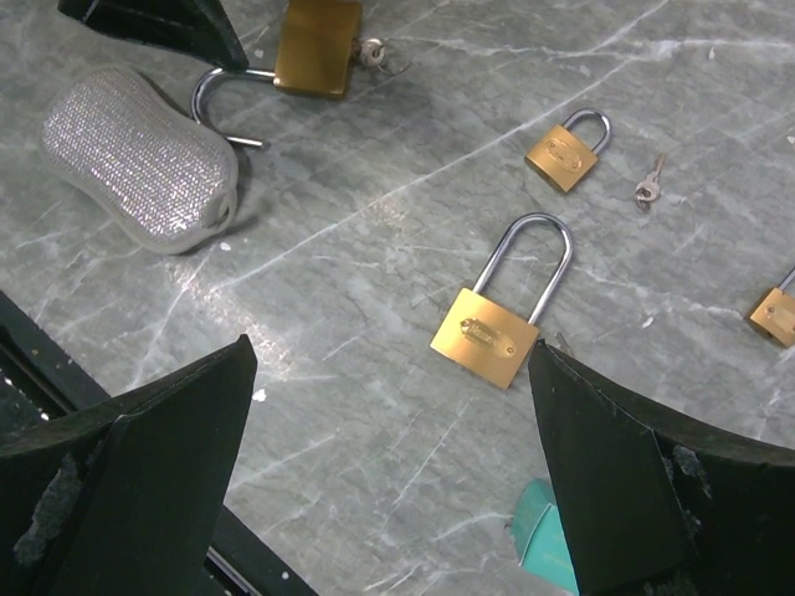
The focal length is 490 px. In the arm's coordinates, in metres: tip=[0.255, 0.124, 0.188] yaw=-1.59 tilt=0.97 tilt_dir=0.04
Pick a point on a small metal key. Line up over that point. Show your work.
Small metal key: pixel (647, 191)
Spot straight below the gripper: (424, 348)
Offset right in the image: about 0.147 m
Offset up in the image: about 0.104 m
Image right, in the arm's axes = (cos(yaw), sin(yaw)) = (cos(-1.59), sin(-1.59)) = (-0.019, -1.000)
Image up, in the arm's axes = (-sin(yaw), cos(yaw)) = (1.000, -0.019)
Move = offset right * image right + offset up * image up = 0.147 * (-0.019, -1.000) + 0.104 * (1.000, -0.019) = (0.101, -0.149) m
Goal = tip + move = (0.255, 0.124) + (0.101, -0.149) = (0.356, -0.025) m
Length of the move = sqrt(0.101^2 + (-0.149)^2) = 0.180 m
Lined up before the move (within 0.02 m)? 0.180 >= 0.02, so no
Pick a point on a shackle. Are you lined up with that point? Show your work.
Shackle: pixel (534, 217)
Spot straight below the gripper: (424, 348)
Offset right in the image: about 0.072 m
Offset up in the image: about 0.085 m
Image right, in the arm's axes = (cos(yaw), sin(yaw)) = (cos(-1.59), sin(-1.59)) = (-0.019, -1.000)
Image up, in the arm's axes = (-sin(yaw), cos(yaw)) = (1.000, -0.019)
Move = offset right * image right + offset up * image up = 0.072 * (-0.019, -1.000) + 0.085 * (1.000, -0.019) = (0.084, -0.074) m
Goal = tip + move = (0.255, 0.124) + (0.084, -0.074) = (0.339, 0.050) m
Length of the move = sqrt(0.084^2 + (-0.074)^2) = 0.112 m
Lined up (within 0.02 m)? 0.112 >= 0.02, so no
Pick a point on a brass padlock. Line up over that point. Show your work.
Brass padlock: pixel (481, 335)
Spot straight below the gripper: (424, 348)
Offset right in the image: about 0.036 m
Offset up in the image: about 0.009 m
Image right, in the arm's axes = (cos(yaw), sin(yaw)) = (cos(-1.59), sin(-1.59)) = (-0.019, -1.000)
Image up, in the arm's axes = (-sin(yaw), cos(yaw)) = (1.000, -0.019)
Move = offset right * image right + offset up * image up = 0.036 * (-0.019, -1.000) + 0.009 * (1.000, -0.019) = (0.008, -0.036) m
Goal = tip + move = (0.255, 0.124) + (0.008, -0.036) = (0.263, 0.088) m
Length of the move = sqrt(0.008^2 + (-0.036)^2) = 0.037 m
Lined up before the move (within 0.02 m)? 0.037 >= 0.02, so no
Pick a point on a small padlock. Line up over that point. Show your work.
Small padlock: pixel (772, 317)
Spot straight below the gripper: (424, 348)
Offset right in the image: about 0.217 m
Offset up in the image: about 0.020 m
Image right, in the arm's axes = (cos(yaw), sin(yaw)) = (cos(-1.59), sin(-1.59)) = (-0.019, -1.000)
Image up, in the arm's axes = (-sin(yaw), cos(yaw)) = (1.000, -0.019)
Move = offset right * image right + offset up * image up = 0.217 * (-0.019, -1.000) + 0.020 * (1.000, -0.019) = (0.016, -0.217) m
Goal = tip + move = (0.255, 0.124) + (0.016, -0.217) = (0.271, -0.093) m
Length of the move = sqrt(0.016^2 + (-0.217)^2) = 0.218 m
Lined up before the move (within 0.02 m)? 0.218 >= 0.02, so no
